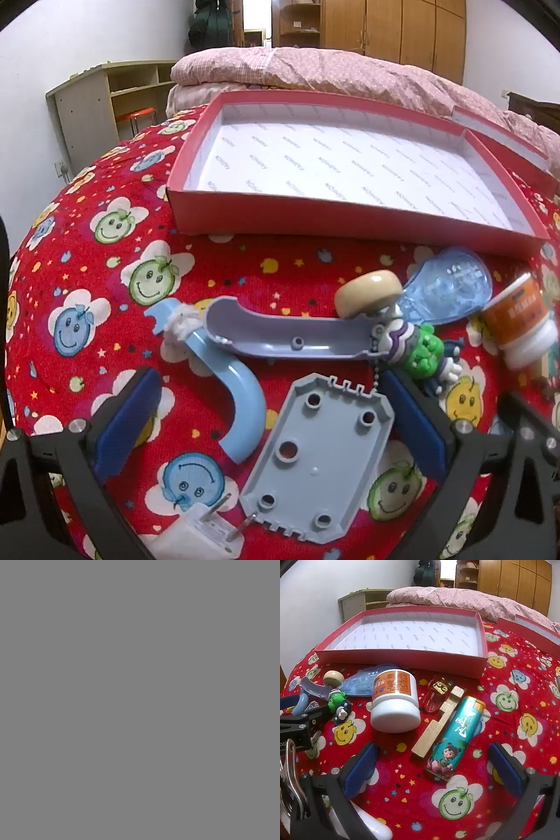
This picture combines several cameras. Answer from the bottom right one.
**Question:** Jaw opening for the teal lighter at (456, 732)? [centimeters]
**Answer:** About 2 cm.

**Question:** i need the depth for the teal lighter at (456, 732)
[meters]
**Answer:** About 0.11 m.

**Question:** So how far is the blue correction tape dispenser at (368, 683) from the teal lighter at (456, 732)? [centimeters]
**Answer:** About 11 cm.

